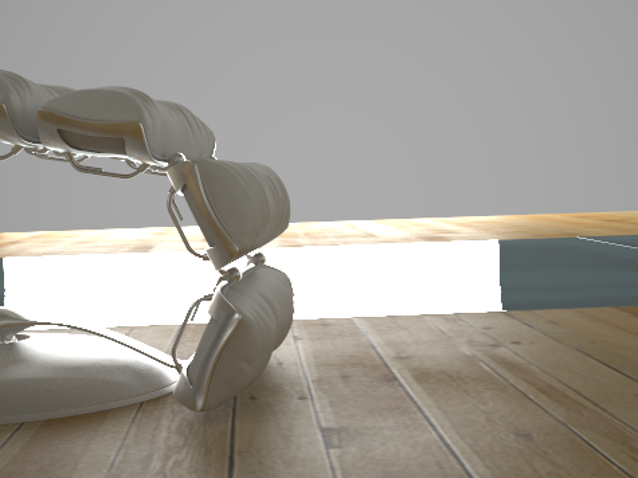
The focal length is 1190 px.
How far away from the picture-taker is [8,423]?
4.61 feet

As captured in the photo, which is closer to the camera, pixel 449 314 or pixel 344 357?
pixel 344 357

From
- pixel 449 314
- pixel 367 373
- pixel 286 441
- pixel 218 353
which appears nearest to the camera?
pixel 286 441

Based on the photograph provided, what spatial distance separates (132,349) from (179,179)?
348 millimetres

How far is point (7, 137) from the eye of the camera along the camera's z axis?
1.40 meters

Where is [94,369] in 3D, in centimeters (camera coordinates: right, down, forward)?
(-29, 17, 153)

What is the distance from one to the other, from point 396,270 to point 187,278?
23.5 inches

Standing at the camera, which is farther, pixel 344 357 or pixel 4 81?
pixel 344 357

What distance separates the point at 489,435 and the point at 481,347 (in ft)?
2.08

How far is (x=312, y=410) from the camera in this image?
4.67 feet

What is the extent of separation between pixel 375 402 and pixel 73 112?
1.64 feet

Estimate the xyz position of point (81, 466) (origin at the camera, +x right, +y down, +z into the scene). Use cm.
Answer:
(-23, 22, 118)

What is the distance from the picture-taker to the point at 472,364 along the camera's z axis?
1718mm

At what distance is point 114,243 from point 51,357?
402 centimetres

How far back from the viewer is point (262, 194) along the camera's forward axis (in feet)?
4.81

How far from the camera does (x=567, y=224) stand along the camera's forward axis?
232 inches

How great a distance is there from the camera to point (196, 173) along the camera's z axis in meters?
1.34

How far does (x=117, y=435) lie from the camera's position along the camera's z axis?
52.0 inches

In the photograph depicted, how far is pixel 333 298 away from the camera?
2.70 m

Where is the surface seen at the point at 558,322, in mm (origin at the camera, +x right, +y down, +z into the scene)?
(428, 149, 2146)

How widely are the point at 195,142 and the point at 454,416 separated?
592 millimetres

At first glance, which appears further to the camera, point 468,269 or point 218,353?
point 468,269

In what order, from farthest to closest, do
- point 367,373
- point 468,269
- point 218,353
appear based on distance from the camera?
1. point 468,269
2. point 367,373
3. point 218,353
